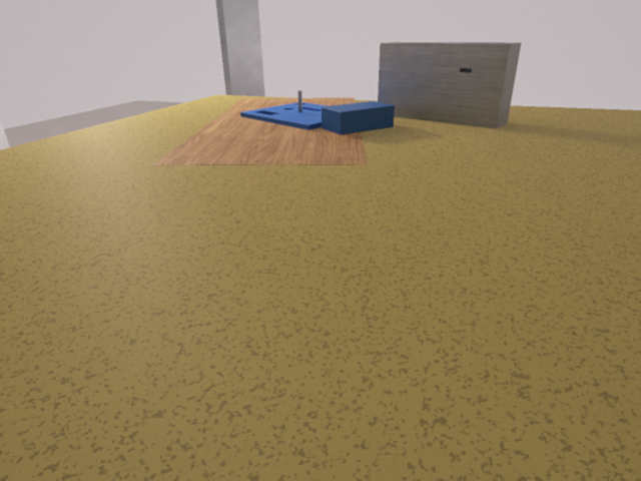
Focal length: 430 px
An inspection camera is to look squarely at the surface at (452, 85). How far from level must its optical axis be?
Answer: around 0°
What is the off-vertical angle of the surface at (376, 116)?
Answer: around 0°
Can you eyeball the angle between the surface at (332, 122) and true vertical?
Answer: around 0°
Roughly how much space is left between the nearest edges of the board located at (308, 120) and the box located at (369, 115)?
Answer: around 0.7 centimeters
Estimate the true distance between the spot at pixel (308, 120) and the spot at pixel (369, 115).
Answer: around 10.7 centimeters
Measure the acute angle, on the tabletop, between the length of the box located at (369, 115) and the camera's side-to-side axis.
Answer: around 30°
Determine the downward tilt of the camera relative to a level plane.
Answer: around 27°
